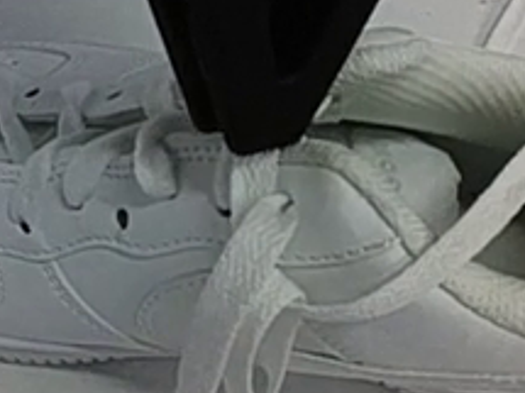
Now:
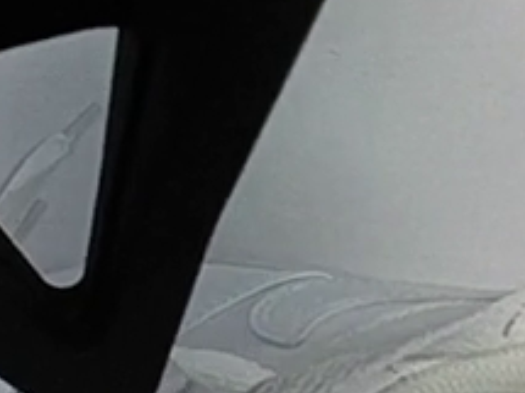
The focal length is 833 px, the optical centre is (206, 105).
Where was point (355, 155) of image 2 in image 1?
hidden
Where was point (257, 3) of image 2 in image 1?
moved
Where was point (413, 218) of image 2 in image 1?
hidden
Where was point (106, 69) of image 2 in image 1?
out of view
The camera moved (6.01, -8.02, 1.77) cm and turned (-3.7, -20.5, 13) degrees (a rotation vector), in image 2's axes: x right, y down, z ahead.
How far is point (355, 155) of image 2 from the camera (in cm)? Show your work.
In image 1: hidden, so can't triangulate
Depth by eye: about 24.8 cm
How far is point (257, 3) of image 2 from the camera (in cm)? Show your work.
In image 1: it moved, so can't triangulate
Depth by eye: about 7.0 cm
